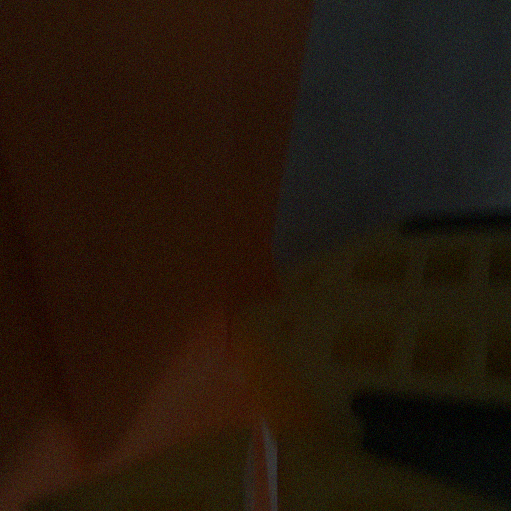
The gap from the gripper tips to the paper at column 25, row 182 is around 0.057 metres.
